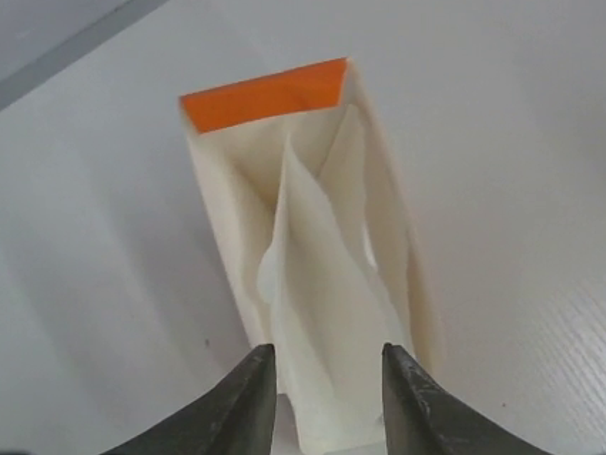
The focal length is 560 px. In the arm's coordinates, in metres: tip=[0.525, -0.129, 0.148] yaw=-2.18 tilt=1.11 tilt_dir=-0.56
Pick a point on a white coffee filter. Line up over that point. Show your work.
White coffee filter: at (327, 267)
Going straight down, the gripper lands at: (345, 374)
Gap right in the picture ≈ -0.003 m
Gap up in the picture ≈ 0.032 m
Picture right, in the arm's axes = (cos(yaw), sin(yaw)) = (cos(-2.18), sin(-2.18)) = (-0.572, -0.820)
Picture up, in the arm's axes = (-sin(yaw), cos(yaw)) = (0.820, -0.572)
Move = gap right × picture right + gap up × picture up = -0.003 × (-0.572, -0.820) + 0.032 × (0.820, -0.572) = (0.028, -0.016) m
Target = tip + move = (0.525, -0.129) + (0.028, -0.016) = (0.553, -0.145) m
Length of the move = √(0.028² + (-0.016)²) = 0.032 m
Lined up to begin with (within 0.02 m)? 0.032 ≥ 0.02, so no
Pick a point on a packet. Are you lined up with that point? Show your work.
Packet: at (268, 94)
Going straight down, the gripper lands at: (345, 374)
Gap right in the picture ≈ -0.016 m
Gap up in the picture ≈ 0.074 m
Picture right, in the arm's axes = (cos(yaw), sin(yaw)) = (cos(-2.18), sin(-2.18)) = (-0.572, -0.820)
Picture up, in the arm's axes = (-sin(yaw), cos(yaw)) = (0.820, -0.572)
Move = gap right × picture right + gap up × picture up = -0.016 × (-0.572, -0.820) + 0.074 × (0.820, -0.572) = (0.070, -0.029) m
Target = tip + move = (0.525, -0.129) + (0.070, -0.029) = (0.595, -0.158) m
Length of the move = √(0.070² + (-0.029)²) = 0.076 m
Lined up (within 0.02 m)? 0.076 ≥ 0.02, so no
